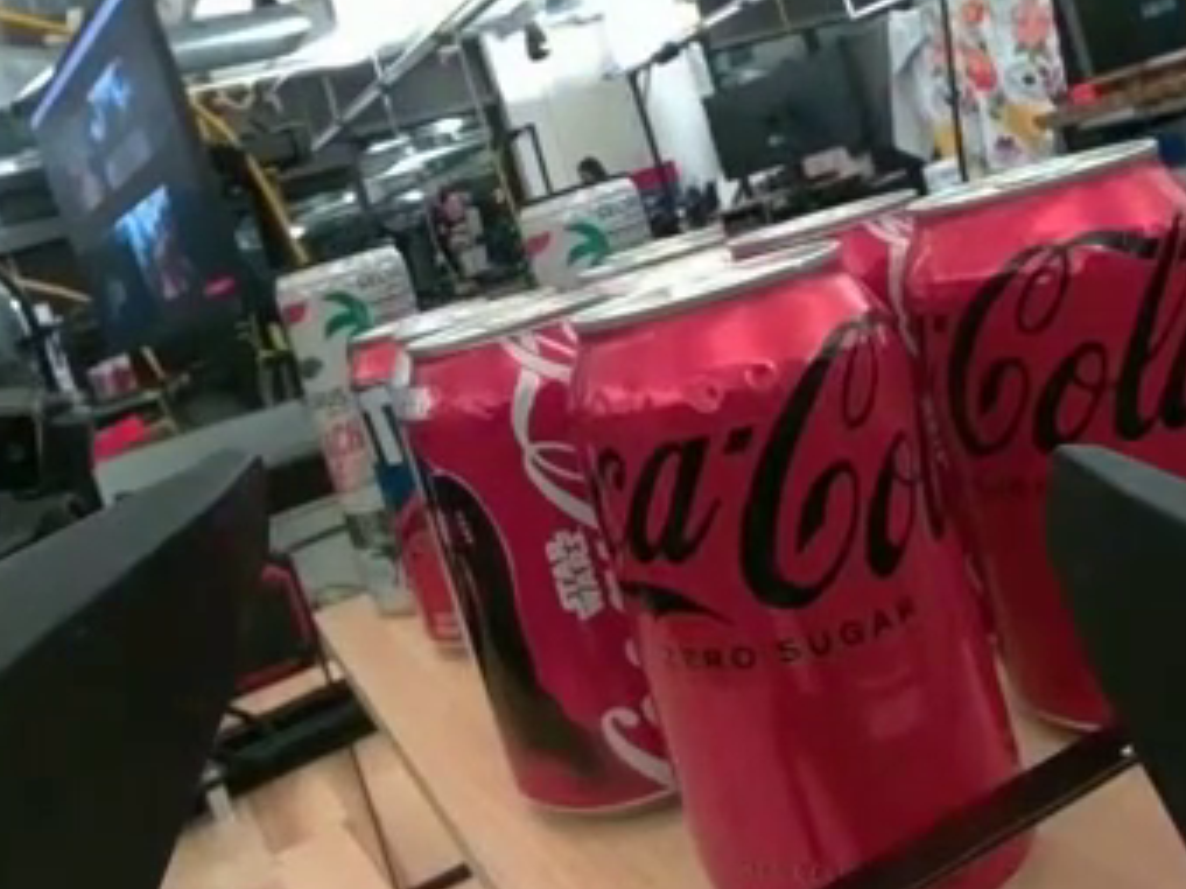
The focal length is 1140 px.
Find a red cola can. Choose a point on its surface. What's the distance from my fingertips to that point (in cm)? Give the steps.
Where the fingertips would meet: at (676, 488), depth: about 10.9 cm
Red cola can: at (488, 386), depth: about 26.5 cm
Forward = object depth - fingertip depth = 26.5 - 10.9 = 15.6 cm
Right of the fingertips: about -2.8 cm
Down from the fingertips: about 0.3 cm
Distance = sqrt(forward^2 + right^2 + down^2) = sqrt(15.6^2 + (-2.8)^2 + 0.3^2) = 15.9 cm
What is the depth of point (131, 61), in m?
1.104
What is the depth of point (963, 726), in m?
0.201
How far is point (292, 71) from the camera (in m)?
4.894
